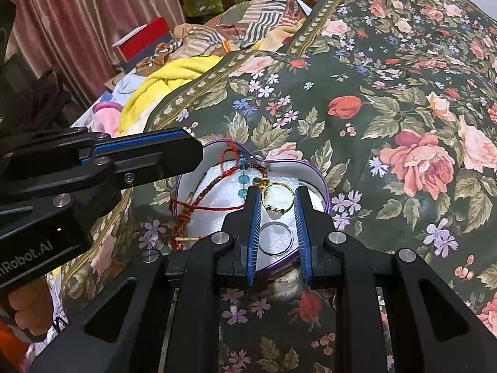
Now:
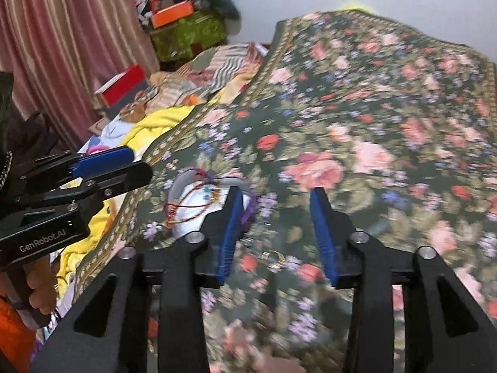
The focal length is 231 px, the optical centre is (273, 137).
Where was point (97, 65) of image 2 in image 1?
[118, 21]
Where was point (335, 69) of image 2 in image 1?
[397, 31]
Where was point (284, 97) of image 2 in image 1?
[341, 53]
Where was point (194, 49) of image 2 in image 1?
[225, 3]
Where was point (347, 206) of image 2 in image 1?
[466, 222]
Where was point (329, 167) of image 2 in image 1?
[437, 158]
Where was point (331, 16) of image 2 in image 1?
out of view
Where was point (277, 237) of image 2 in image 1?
hidden
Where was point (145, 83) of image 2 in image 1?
[168, 36]
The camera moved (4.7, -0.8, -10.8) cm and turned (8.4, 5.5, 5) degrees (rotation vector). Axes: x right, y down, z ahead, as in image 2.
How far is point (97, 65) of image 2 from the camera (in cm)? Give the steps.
In image 1: (118, 21)
Lens distortion: too large to triangulate
Estimated depth ≈ 126.7 cm
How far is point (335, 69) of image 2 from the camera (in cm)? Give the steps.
In image 1: (397, 31)
Lens distortion: too large to triangulate
Estimated depth ≈ 56.8 cm
